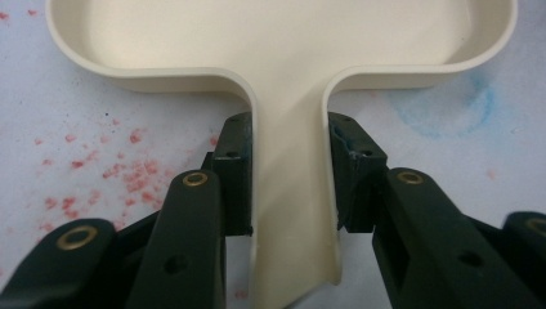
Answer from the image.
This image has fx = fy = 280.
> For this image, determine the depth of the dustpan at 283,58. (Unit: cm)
11.0 cm
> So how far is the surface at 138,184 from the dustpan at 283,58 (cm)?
7.6 cm
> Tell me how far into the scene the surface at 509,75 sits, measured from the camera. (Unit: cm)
12.2 cm
